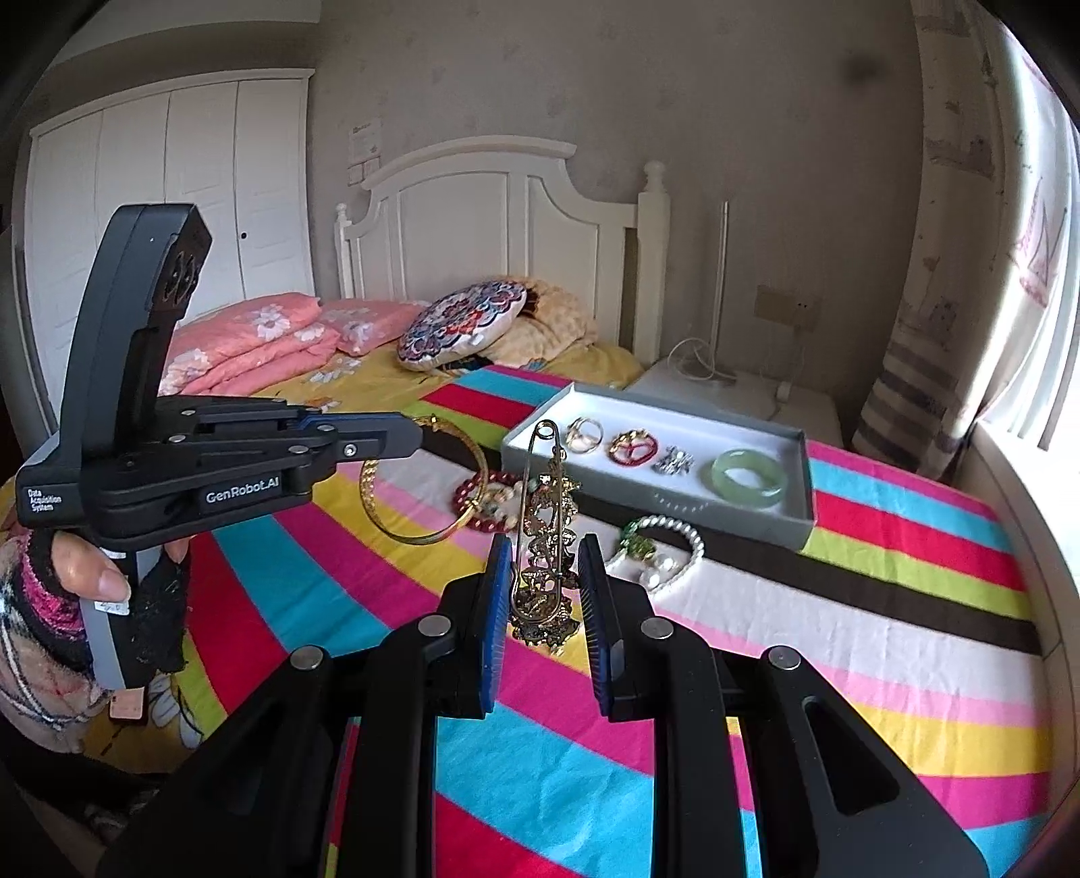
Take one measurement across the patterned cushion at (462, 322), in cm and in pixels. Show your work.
True size ≈ 37.2 cm
Edge pixels: (397, 351), (526, 295)
Size in the image = sqrt((526 - 397)^2 + (351 - 295)^2) = 141 px
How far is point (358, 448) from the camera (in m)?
0.161
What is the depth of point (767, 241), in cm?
88.0
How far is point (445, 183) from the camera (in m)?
1.268
